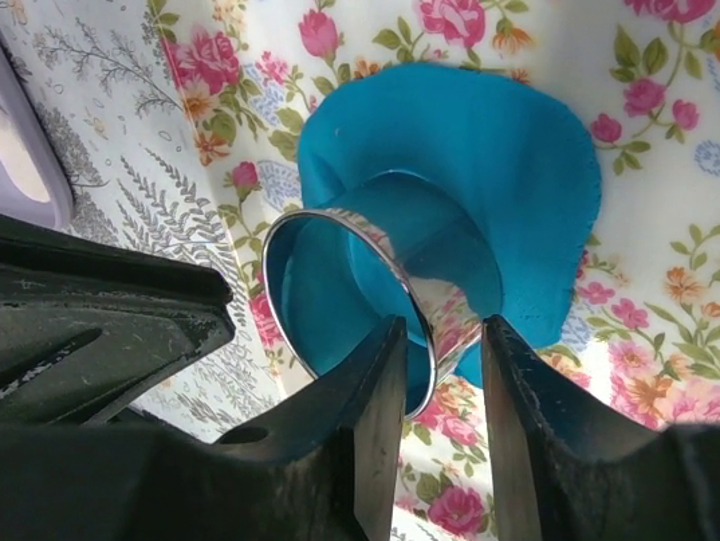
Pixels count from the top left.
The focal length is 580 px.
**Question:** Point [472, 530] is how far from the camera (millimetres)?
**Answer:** 245 millimetres.

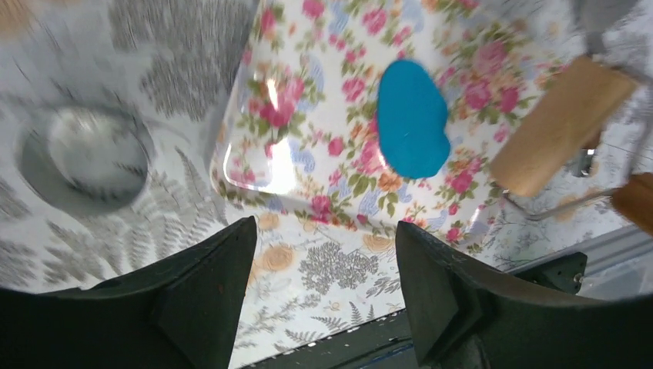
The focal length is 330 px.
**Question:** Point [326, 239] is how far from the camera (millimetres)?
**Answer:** 316 millimetres.

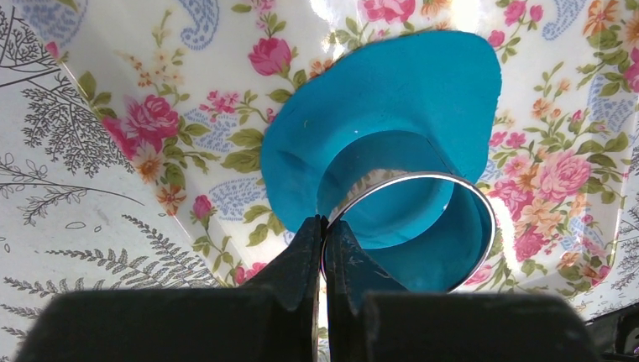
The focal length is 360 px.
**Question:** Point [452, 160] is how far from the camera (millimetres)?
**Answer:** 169 millimetres.

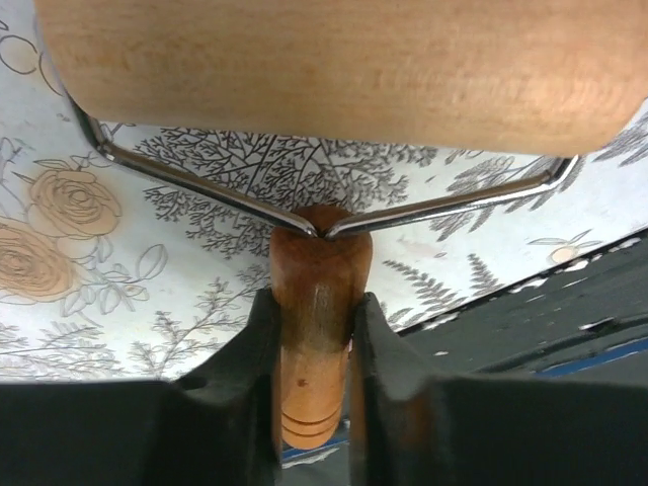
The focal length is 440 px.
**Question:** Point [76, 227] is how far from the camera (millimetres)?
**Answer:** 142 millimetres.

